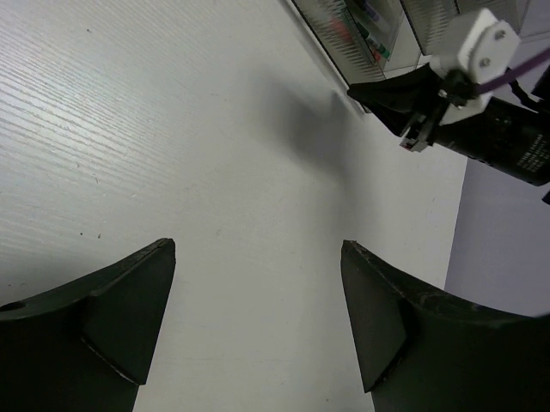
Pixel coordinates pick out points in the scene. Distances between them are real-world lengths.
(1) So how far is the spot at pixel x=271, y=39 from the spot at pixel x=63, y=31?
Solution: 185 mm.
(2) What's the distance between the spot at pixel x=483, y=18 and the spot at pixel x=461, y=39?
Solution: 17 mm.
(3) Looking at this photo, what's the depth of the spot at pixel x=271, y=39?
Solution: 323 mm.
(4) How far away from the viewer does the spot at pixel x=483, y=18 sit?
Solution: 223 mm.
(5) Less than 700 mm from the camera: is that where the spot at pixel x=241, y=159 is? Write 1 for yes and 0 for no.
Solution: 1
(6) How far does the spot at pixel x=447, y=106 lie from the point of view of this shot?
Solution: 276 mm.
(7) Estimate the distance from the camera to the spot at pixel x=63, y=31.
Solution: 202 mm.
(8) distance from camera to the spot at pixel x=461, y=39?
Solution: 228 mm.
